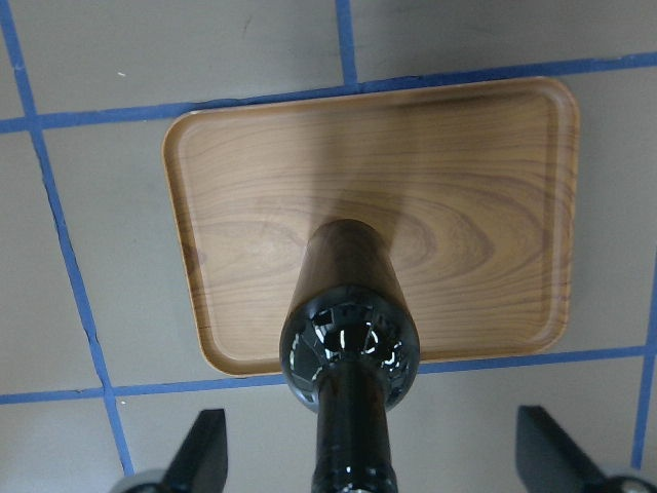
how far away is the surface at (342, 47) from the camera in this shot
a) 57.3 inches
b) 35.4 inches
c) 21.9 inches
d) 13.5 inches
d
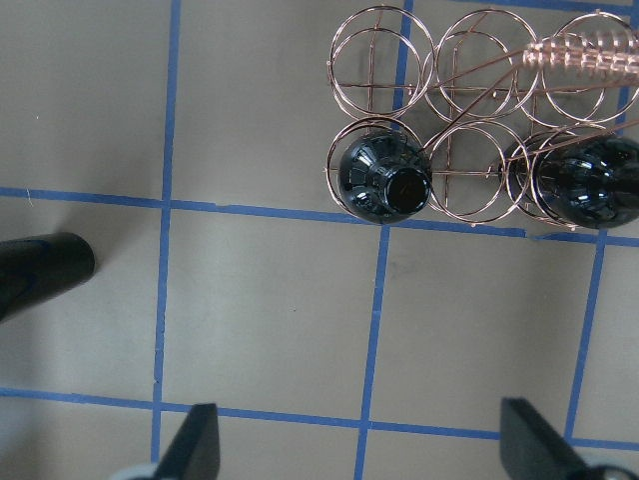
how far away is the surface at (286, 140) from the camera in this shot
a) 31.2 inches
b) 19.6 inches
b
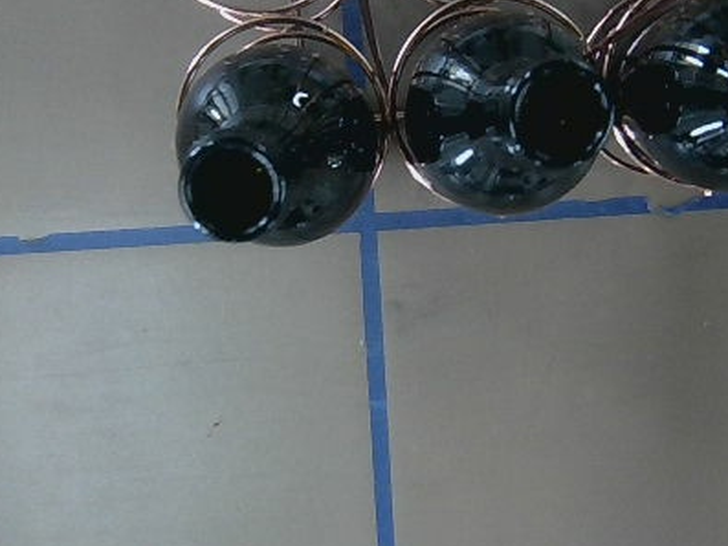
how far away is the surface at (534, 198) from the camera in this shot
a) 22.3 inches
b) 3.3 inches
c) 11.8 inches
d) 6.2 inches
c
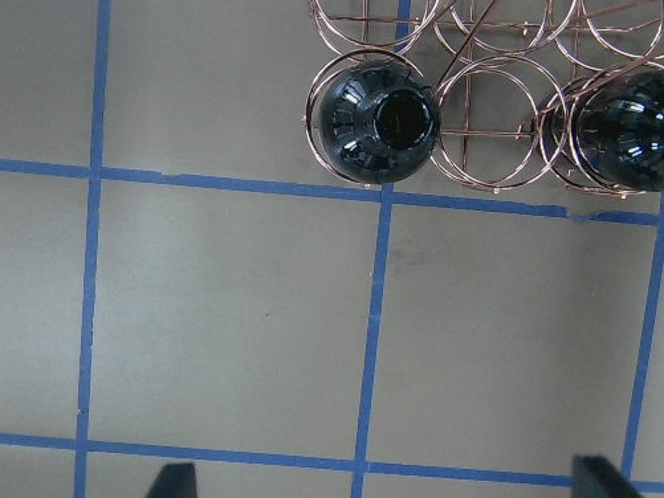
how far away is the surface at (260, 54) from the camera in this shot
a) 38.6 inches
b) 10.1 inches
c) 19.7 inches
c
